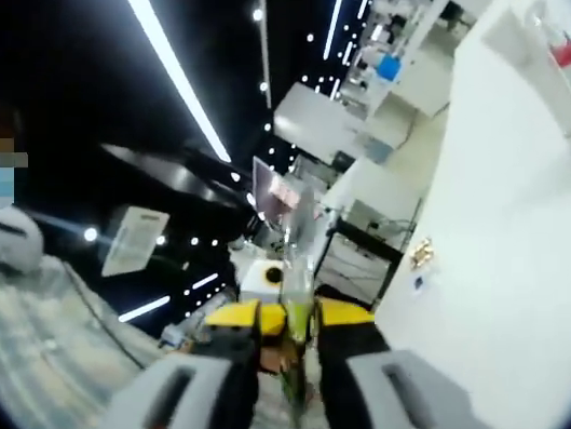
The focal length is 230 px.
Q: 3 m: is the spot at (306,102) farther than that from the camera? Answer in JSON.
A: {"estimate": true}
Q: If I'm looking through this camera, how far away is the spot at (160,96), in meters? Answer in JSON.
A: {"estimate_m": 1.951}
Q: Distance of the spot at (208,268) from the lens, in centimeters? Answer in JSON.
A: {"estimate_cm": 512.1}
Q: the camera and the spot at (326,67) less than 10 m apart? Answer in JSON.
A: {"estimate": true}
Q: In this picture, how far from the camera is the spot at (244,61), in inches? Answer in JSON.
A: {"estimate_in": 109.0}
